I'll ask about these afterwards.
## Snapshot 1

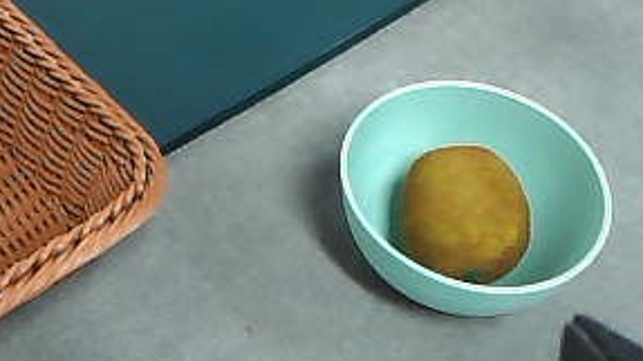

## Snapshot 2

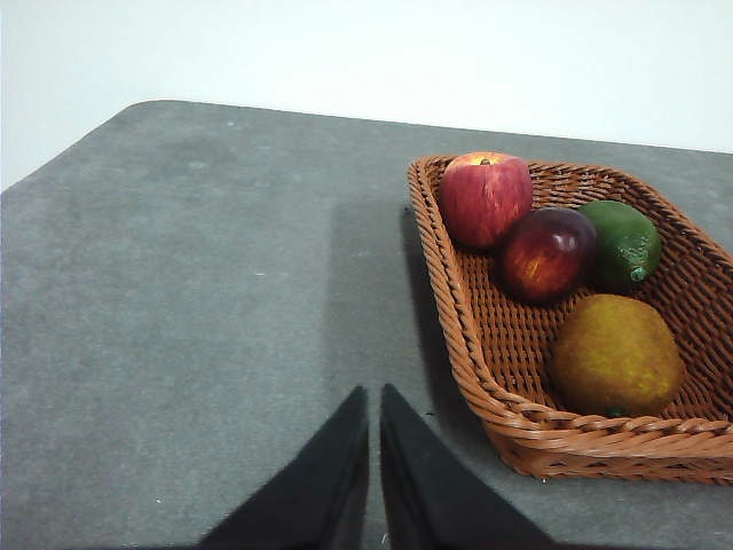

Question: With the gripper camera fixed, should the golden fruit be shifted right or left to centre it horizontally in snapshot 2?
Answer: left

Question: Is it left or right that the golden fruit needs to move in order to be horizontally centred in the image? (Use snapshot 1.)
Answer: left

